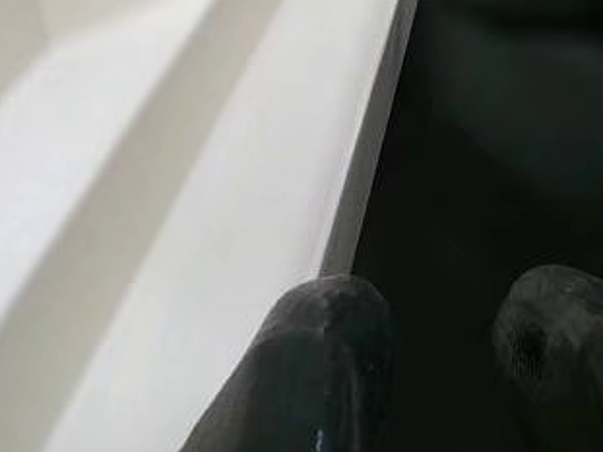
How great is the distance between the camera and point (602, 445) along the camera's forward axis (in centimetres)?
6.4

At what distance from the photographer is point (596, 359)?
6.9 cm

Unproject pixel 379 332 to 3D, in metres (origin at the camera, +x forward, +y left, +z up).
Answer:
(0.090, -0.009, -0.012)

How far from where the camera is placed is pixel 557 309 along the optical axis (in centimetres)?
8.1

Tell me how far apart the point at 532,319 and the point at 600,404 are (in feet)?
0.068

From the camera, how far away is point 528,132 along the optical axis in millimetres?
240

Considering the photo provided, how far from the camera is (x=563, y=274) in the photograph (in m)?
0.090

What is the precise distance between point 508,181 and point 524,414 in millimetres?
142

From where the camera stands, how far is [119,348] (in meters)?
0.141

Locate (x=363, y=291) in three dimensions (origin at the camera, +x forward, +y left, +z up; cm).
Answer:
(9.4, -0.7, -0.8)

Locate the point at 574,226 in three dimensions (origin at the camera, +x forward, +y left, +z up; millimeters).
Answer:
(209, -74, 0)

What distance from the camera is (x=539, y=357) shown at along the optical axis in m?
0.083

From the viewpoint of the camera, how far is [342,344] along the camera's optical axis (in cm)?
7.7

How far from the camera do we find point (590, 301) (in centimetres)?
7.8
